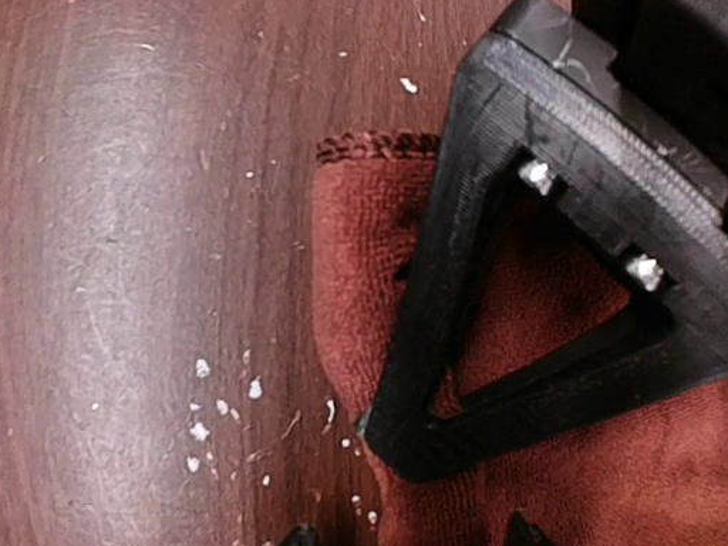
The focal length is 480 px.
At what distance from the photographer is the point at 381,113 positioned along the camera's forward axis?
120 millimetres

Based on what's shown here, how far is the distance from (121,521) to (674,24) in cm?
14.1

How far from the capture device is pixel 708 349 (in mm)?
55

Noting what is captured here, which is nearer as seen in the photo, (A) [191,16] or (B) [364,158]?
(B) [364,158]

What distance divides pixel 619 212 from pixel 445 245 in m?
0.028

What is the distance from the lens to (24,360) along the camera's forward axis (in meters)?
0.099

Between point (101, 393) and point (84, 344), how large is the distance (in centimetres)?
1.2

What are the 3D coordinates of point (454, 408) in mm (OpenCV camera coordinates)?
(17, 26, 90)

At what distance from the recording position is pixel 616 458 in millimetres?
115

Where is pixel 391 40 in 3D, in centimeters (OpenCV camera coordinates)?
(0.7, -6.4, 12.3)

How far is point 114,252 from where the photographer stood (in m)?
0.106

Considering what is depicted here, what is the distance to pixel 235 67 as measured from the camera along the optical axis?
11.5 cm

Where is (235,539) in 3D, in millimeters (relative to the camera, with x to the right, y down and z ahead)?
(-33, 65, 103)

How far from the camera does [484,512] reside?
106 mm

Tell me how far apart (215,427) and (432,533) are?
0.057 metres

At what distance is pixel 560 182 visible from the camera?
66mm

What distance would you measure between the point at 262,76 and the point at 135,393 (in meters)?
0.084

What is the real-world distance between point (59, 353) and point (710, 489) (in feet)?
0.625

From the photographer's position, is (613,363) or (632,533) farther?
(632,533)

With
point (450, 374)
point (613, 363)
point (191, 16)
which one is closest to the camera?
point (613, 363)

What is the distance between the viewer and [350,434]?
0.111 m

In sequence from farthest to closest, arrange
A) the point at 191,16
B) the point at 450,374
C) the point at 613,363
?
the point at 191,16
the point at 450,374
the point at 613,363

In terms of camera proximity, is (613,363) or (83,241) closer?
(613,363)
